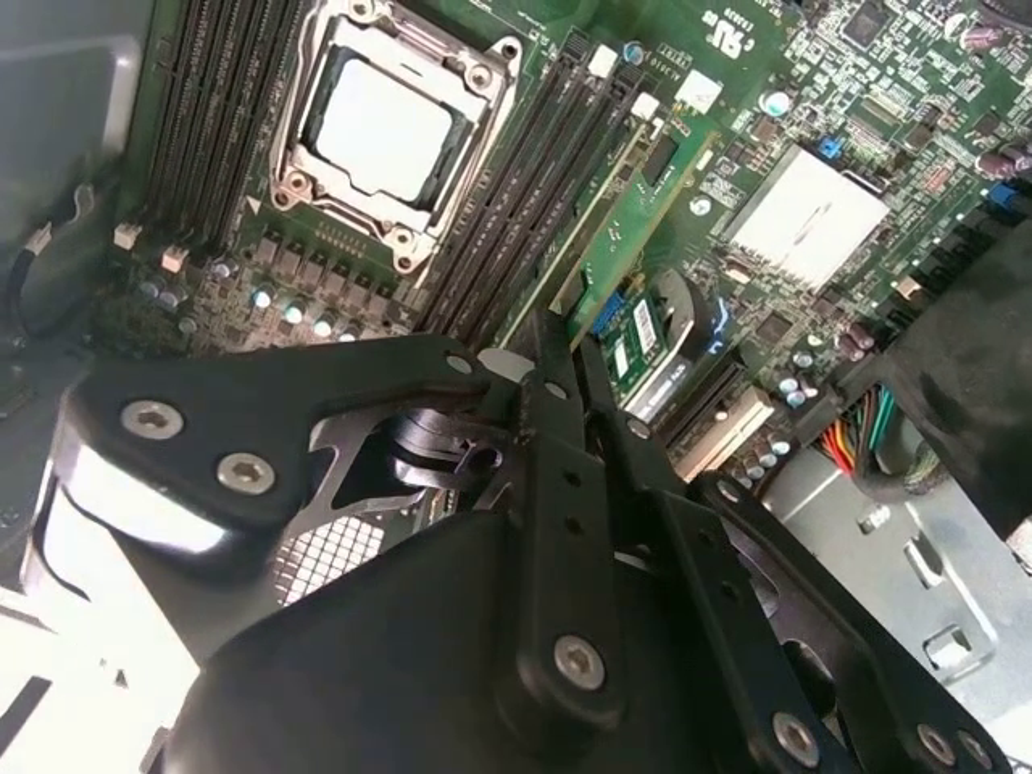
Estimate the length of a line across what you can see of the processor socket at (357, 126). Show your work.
Physical size ≈ 7.7 cm
Edges: (286, 106), (483, 162)
Size in pixels = √((483 - 286)² + (162 - 106)²) = 205 px
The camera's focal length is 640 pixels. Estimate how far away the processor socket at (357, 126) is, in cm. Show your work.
Depth = focal length × physical size / size in pixels = 640 × 7.7 / 205 = 24.0 cm
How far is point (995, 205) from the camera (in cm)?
24.2
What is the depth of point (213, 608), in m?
0.070
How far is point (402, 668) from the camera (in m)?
0.064
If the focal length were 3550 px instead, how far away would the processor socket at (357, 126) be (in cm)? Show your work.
Depth = focal length × physical size / size in pixels = 3550 × 7.7 / 205 = 133.3 cm
